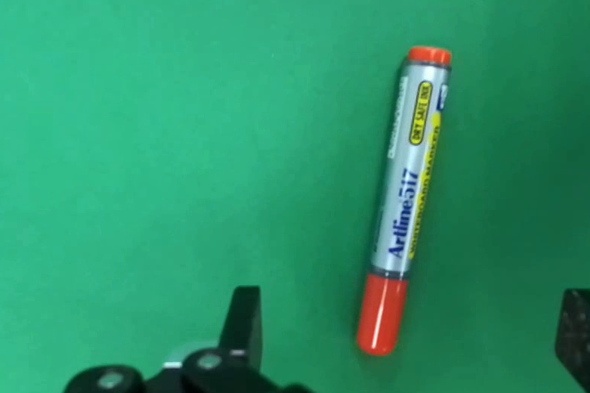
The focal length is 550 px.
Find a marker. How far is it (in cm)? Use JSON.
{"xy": [422, 84], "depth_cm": 21.2}
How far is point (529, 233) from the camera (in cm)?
24.1
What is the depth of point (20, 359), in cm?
25.3
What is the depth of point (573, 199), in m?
0.24
